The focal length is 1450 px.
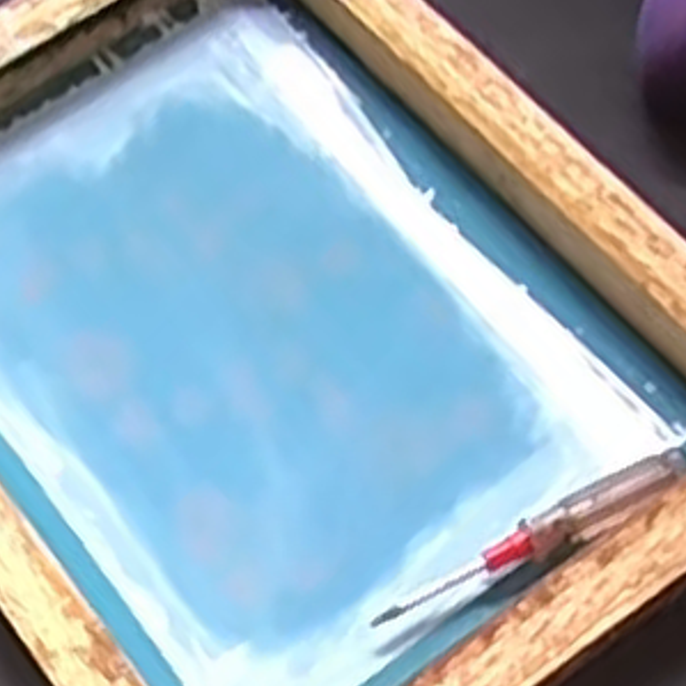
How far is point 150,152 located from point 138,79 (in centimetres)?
5.3

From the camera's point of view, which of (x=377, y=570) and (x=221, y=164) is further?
(x=221, y=164)

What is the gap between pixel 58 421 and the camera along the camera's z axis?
72.5cm

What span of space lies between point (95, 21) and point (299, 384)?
25.2 centimetres

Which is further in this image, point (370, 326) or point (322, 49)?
point (322, 49)

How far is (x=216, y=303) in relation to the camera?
2.481 ft

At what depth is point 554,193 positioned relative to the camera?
0.748m

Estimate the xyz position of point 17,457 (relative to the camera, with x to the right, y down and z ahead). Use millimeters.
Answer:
(-163, 57, 714)

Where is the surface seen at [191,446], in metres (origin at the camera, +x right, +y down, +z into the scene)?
(-0.075, 0.051, 0.717)

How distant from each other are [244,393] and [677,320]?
211mm

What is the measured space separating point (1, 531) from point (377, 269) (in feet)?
0.785

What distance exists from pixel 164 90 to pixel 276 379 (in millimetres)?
193

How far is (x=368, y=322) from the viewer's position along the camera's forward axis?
74.6 centimetres

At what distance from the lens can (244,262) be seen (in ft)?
2.529

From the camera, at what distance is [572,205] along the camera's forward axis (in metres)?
0.744

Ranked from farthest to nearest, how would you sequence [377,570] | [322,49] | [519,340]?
[322,49]
[519,340]
[377,570]

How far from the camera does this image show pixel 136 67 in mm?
829

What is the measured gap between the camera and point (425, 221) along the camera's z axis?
30.72 inches

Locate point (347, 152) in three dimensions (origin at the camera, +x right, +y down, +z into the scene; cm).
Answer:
(0.2, -10.4, 80.4)

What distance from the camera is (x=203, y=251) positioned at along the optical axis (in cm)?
77.5

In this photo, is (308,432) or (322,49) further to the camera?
(322,49)

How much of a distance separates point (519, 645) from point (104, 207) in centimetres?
32.5

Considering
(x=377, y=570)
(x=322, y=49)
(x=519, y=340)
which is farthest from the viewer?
(x=322, y=49)
